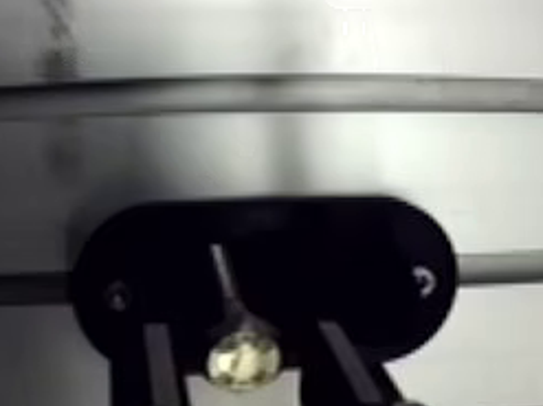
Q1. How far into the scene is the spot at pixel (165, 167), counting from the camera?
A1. Close to 0.219 metres.

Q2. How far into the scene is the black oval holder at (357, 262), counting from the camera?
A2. Close to 0.217 metres.

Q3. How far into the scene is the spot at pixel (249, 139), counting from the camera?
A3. Close to 0.222 metres.

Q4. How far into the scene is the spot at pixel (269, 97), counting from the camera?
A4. Close to 0.227 metres.

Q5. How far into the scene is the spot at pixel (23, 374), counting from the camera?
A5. Close to 0.221 metres.

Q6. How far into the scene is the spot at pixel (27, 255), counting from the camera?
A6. Close to 0.216 metres.

